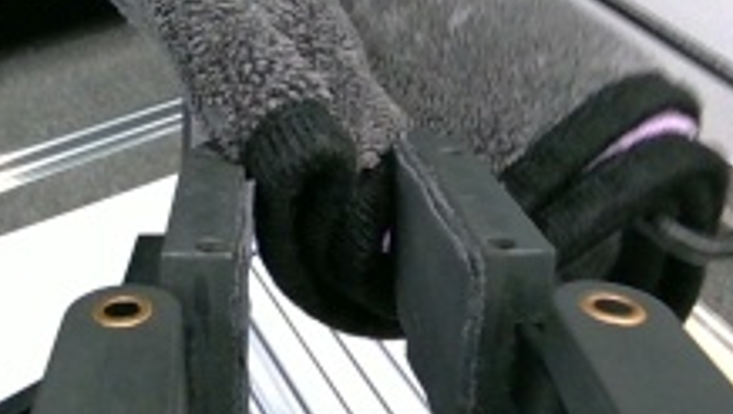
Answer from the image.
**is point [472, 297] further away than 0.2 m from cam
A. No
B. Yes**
A. No

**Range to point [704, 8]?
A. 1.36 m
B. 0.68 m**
A. 1.36 m

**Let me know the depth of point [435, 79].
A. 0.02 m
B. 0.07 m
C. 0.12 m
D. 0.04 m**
C. 0.12 m

